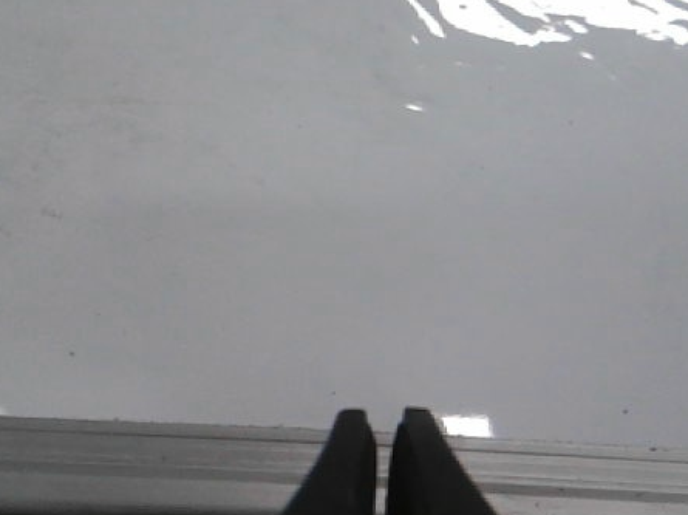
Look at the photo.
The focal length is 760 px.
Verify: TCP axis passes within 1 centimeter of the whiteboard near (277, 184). No.
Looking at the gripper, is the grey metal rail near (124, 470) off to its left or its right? left
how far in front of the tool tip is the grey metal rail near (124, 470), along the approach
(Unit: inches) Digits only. 1.6
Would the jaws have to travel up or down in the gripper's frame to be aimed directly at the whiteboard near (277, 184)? up
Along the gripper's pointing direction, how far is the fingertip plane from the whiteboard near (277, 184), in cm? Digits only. 7.3
